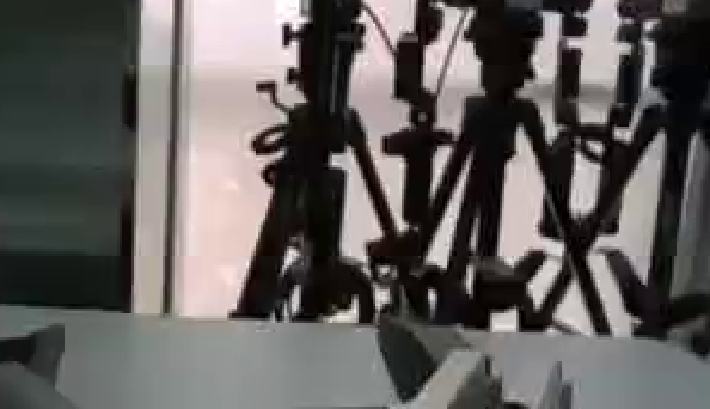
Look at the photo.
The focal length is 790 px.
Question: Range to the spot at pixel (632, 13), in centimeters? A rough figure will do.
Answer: 134 cm

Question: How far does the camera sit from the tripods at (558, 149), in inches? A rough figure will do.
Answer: 50 in

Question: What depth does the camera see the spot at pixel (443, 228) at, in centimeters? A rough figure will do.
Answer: 124 cm

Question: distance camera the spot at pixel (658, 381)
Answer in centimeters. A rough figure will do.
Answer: 51 cm

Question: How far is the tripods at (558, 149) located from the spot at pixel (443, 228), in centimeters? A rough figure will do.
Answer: 21 cm

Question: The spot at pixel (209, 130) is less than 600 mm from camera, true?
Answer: nope

